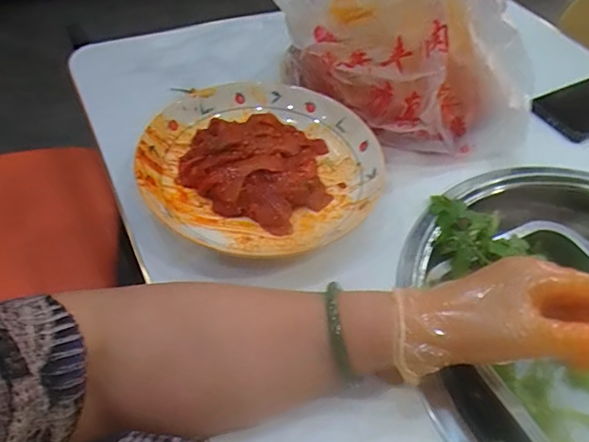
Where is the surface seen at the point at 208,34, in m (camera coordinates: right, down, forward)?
(-0.118, -0.256, 0.647)

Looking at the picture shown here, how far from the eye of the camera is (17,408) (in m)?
0.242

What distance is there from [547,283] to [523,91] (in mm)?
306

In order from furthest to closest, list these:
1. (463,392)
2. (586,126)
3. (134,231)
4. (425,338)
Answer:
(586,126)
(134,231)
(463,392)
(425,338)

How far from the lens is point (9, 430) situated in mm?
243

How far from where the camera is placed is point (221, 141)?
0.444m

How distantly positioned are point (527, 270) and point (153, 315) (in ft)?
0.830

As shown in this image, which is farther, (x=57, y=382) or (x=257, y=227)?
(x=257, y=227)

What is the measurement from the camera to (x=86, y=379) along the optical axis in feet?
0.923

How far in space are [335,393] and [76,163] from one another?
0.616 metres

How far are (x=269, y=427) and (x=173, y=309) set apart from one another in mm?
109

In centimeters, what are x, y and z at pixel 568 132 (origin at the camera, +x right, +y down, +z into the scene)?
(33.3, -10.7, 57.3)

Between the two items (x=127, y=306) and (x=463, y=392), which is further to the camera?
(x=463, y=392)

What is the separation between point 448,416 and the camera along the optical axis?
34.8 centimetres

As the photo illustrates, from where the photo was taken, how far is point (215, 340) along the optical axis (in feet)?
0.994

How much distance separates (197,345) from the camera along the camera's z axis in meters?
0.300

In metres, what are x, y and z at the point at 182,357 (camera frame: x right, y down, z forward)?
(-0.071, 0.086, 0.297)

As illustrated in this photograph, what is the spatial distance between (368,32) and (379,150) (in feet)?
0.374

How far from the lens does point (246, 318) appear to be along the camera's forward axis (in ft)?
1.015

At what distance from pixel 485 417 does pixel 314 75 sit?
1.210ft

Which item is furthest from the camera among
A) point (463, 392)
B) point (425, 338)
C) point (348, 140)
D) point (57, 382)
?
point (348, 140)

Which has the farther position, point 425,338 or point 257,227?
point 257,227

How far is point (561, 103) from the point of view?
0.596 meters
